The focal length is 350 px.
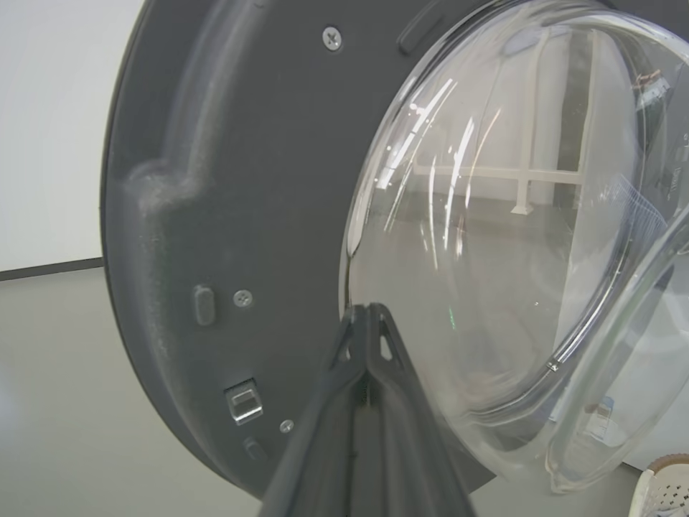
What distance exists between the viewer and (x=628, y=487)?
17.66 inches

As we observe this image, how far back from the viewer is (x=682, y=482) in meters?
0.368

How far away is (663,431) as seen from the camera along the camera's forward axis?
0.427 metres

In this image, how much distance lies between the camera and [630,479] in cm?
45.9
